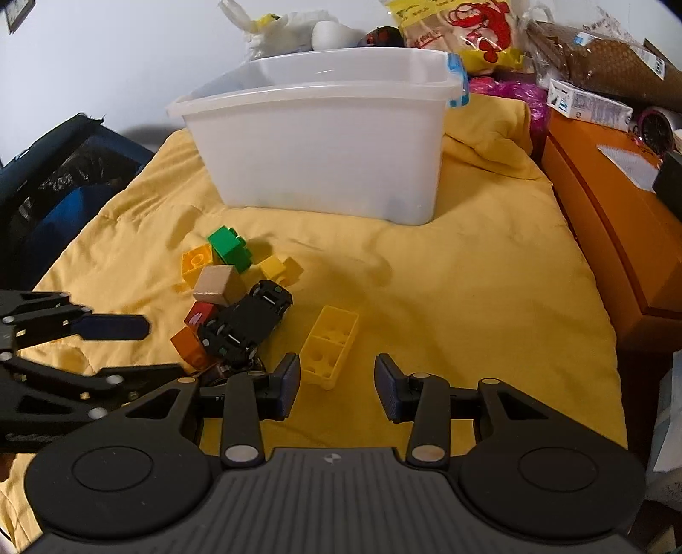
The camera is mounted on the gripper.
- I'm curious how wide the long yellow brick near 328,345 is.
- About 2.7 cm.
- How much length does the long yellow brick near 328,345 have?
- About 5.2 cm.
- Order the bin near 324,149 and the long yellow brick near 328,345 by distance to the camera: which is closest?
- The long yellow brick.
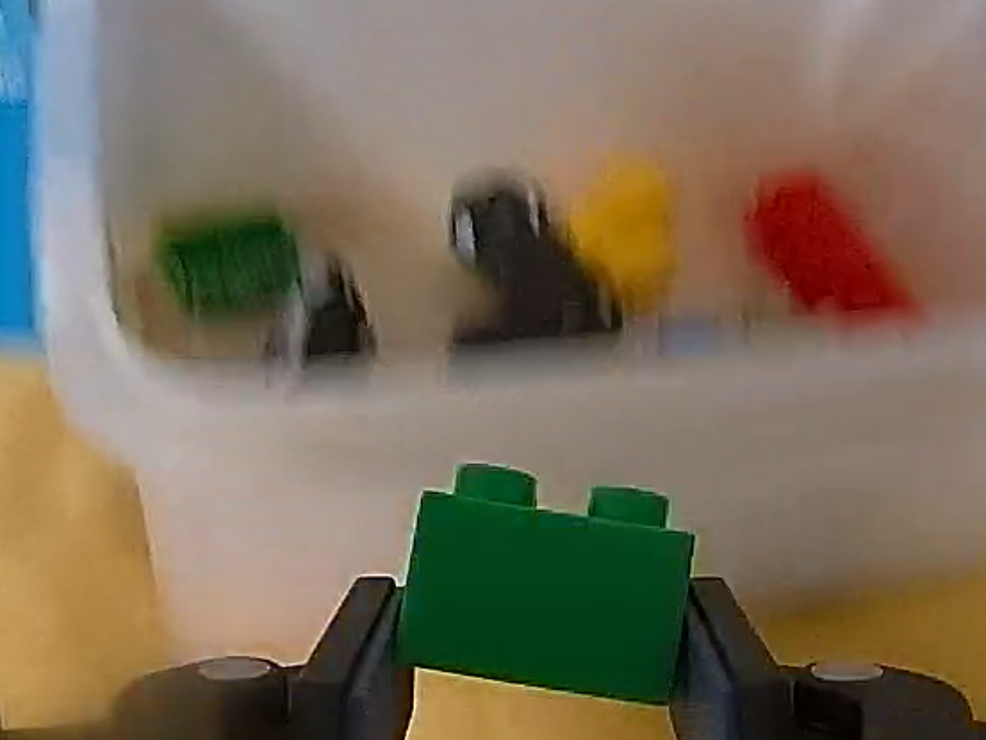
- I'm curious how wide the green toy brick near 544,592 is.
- About 1.9 cm.
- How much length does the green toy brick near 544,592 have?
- About 2.9 cm.
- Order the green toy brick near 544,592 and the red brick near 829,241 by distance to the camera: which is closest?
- The green toy brick.
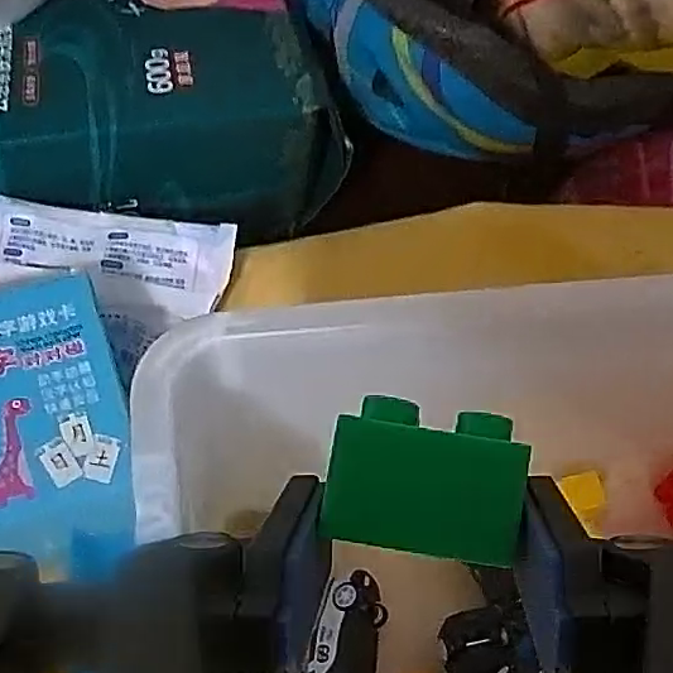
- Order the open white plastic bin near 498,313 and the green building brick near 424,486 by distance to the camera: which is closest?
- The green building brick.
